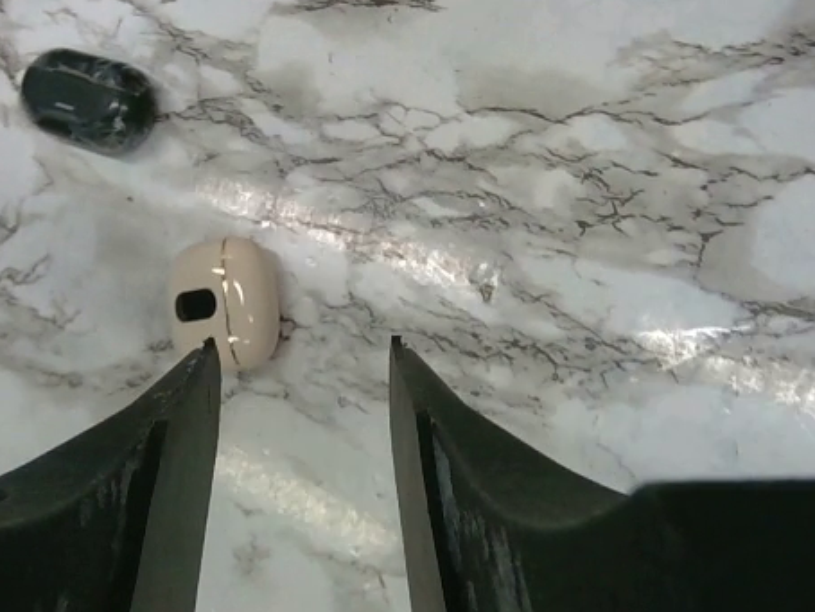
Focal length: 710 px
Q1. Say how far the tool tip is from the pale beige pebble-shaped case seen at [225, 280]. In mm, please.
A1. 132 mm

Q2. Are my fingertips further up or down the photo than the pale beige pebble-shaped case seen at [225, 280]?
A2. down

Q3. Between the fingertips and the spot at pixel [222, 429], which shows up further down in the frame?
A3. the spot at pixel [222, 429]

